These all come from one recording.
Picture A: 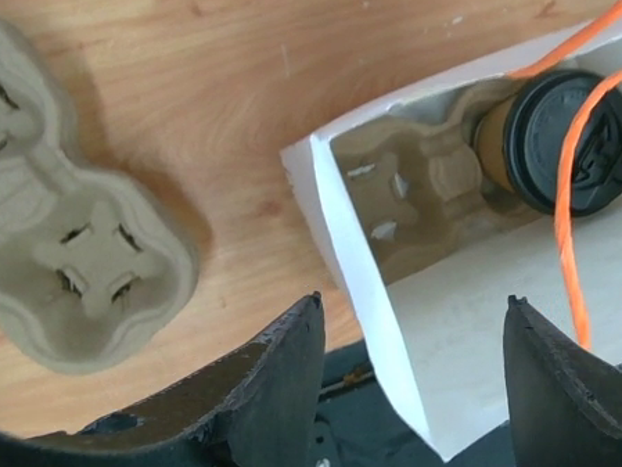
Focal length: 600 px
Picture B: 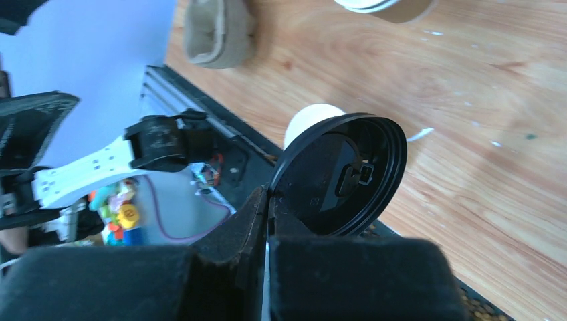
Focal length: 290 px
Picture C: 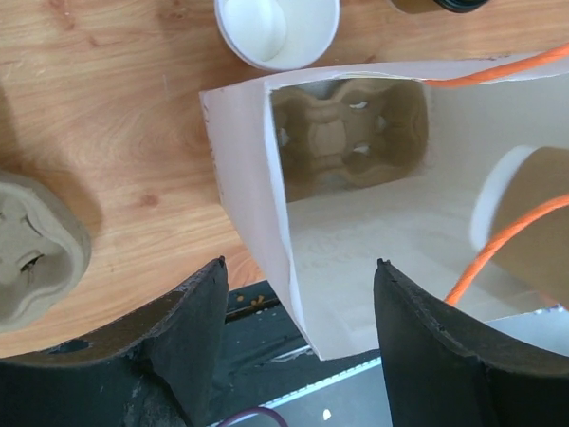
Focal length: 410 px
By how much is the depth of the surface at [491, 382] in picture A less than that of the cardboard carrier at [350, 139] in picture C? 22.7 cm.
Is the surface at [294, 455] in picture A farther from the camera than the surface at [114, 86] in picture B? Nope.
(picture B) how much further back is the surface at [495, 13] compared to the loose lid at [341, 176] 9.2 cm.
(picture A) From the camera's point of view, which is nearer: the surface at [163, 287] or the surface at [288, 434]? The surface at [288, 434].
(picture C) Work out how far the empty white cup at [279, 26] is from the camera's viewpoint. 36.7 cm.
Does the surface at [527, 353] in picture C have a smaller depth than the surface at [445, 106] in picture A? Yep.
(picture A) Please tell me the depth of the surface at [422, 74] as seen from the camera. 44.1 cm.
